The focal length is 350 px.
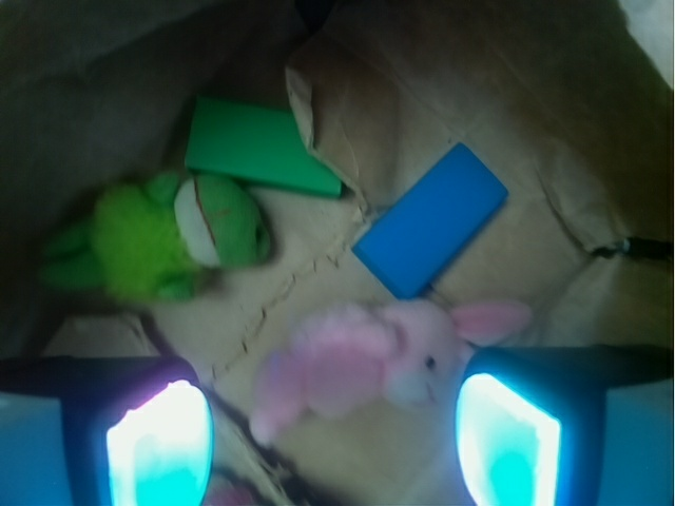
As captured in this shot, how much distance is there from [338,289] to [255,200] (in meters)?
0.055

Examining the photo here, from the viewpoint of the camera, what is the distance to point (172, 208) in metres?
0.126

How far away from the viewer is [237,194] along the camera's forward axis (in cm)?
13.2

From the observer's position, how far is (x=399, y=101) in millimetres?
155

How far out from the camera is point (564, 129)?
133 millimetres

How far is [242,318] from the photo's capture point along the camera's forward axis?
15.4cm

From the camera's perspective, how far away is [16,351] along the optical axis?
0.143 metres

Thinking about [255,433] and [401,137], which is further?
[401,137]

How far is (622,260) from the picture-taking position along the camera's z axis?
0.128 meters

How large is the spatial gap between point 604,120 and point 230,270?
158 mm

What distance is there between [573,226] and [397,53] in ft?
0.346

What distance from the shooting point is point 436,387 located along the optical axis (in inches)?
4.78

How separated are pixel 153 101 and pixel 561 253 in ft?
0.612

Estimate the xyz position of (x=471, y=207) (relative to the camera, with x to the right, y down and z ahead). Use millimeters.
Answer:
(62, -21, 140)

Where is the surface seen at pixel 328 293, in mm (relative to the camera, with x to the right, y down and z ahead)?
(3, 16, 154)

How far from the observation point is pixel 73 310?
149mm

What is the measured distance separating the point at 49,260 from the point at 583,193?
0.210 meters

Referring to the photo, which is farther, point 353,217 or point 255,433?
point 353,217

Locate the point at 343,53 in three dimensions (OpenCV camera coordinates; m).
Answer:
(0.010, -0.090, 0.150)

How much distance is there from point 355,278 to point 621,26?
0.126 meters
